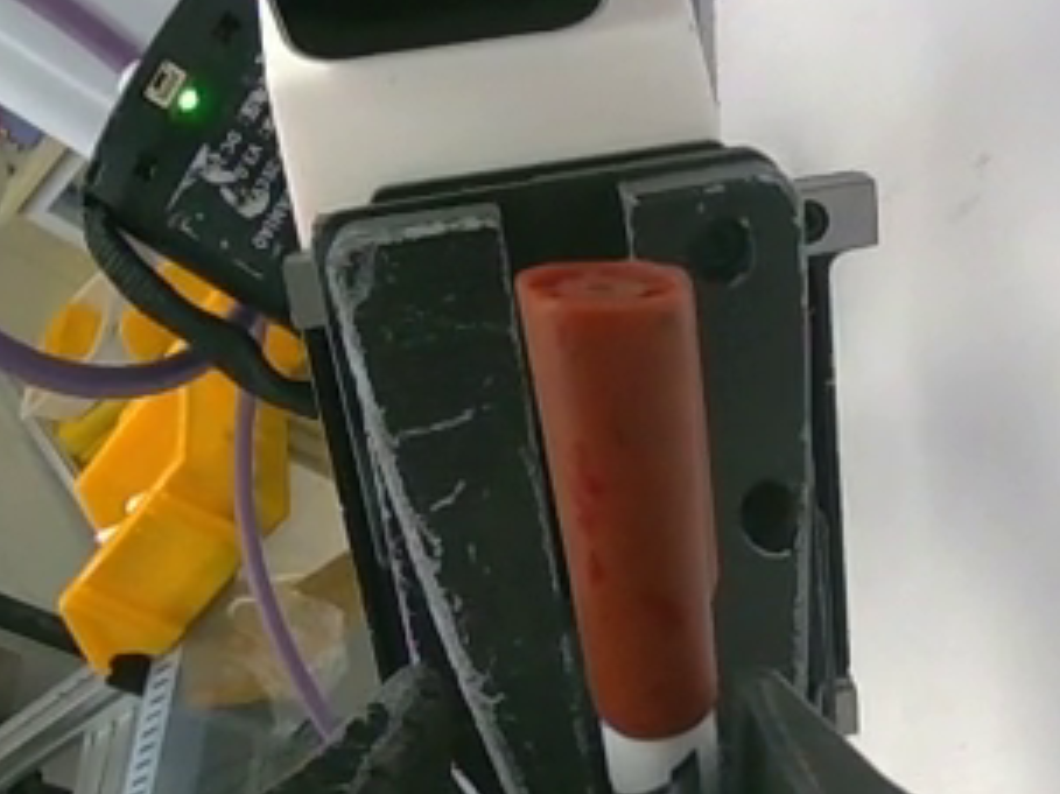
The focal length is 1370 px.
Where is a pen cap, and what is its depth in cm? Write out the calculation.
Pixel: (610, 327)
Edge pixels: (559, 509), (707, 486)
Span in pixels = √((707 − 559)² + (509 − 486)²) = 150 px
Physical span ≈ 1.1 cm
Depth = focal length × physical span / span in pixels = 1370 × 1.1 / 150 = 10.0 cm
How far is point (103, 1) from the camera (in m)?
0.301
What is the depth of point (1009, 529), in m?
0.416
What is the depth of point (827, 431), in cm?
19.1
